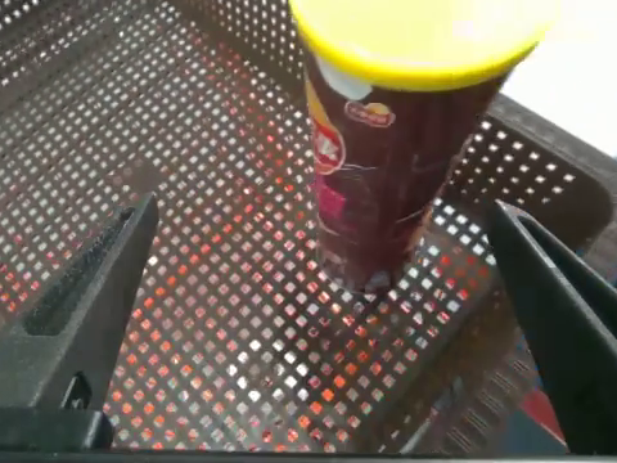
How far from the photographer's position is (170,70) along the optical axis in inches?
14.95

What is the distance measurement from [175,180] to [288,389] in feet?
0.608

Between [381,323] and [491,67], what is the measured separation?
217 mm

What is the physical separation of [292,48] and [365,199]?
22.1 cm

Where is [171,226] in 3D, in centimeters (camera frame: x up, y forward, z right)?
(0.4, 32.3, -10.7)

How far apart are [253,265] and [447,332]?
0.142 meters

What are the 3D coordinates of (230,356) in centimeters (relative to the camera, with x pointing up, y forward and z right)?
(-8.7, 28.7, -5.4)

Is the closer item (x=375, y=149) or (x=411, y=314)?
(x=375, y=149)

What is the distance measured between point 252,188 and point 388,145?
21.4 cm

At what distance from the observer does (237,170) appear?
33.9cm

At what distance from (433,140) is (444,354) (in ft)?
0.599

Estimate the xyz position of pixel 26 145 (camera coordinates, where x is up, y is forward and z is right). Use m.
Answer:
(0.074, 0.351, -0.244)

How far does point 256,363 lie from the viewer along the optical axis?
285 millimetres

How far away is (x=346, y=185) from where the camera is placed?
16.2 cm

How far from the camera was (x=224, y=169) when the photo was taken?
340 mm

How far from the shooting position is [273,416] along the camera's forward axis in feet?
0.886

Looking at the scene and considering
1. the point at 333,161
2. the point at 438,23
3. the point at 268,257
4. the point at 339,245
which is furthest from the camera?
the point at 268,257

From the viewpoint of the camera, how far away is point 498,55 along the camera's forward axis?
9.6 centimetres

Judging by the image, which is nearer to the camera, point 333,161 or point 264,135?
point 333,161

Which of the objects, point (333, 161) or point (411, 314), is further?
point (411, 314)

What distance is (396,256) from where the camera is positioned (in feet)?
0.729

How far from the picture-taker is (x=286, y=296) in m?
0.301

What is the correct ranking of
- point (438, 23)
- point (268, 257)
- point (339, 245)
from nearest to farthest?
point (438, 23)
point (339, 245)
point (268, 257)
